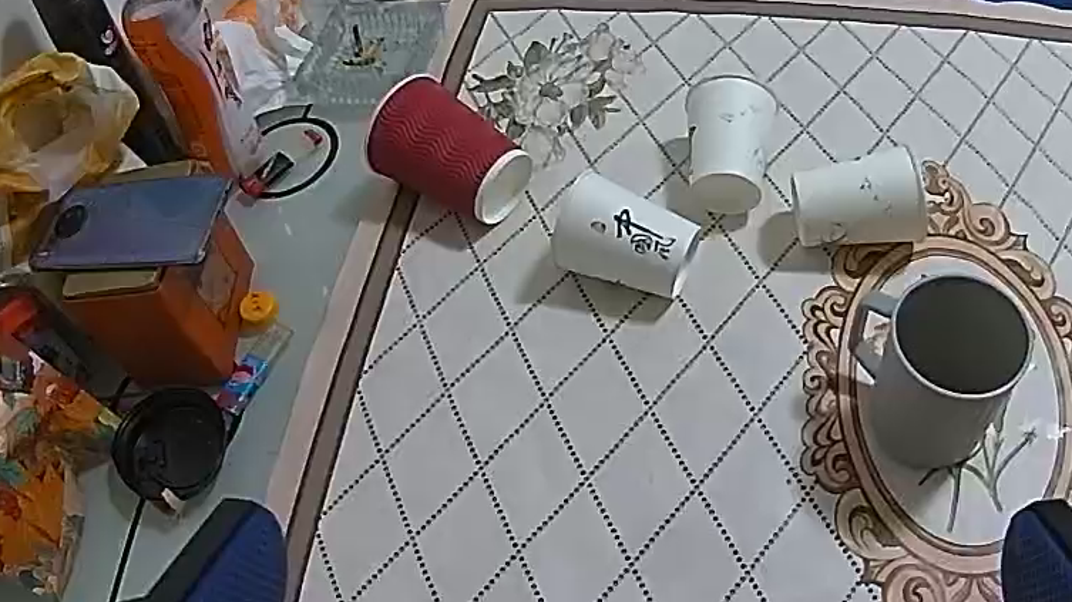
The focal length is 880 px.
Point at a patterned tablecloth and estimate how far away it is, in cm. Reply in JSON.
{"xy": [634, 495], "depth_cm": 51.9}
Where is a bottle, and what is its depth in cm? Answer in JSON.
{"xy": [185, 69], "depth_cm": 61.1}
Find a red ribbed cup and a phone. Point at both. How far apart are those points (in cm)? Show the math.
Red ribbed cup: pixel (444, 147), depth ≈ 62.6 cm
Phone: pixel (135, 232), depth ≈ 51.1 cm
Difference across the image ≈ 20.1 cm
Depth difference = 62.6 - 51.1 = 11.5 cm
Distance = √(difference across the image² + depth difference²) = √(20.1² + 11.5²) = 23.2 cm
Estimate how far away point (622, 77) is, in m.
0.76
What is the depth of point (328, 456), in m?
0.54
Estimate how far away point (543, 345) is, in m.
0.59
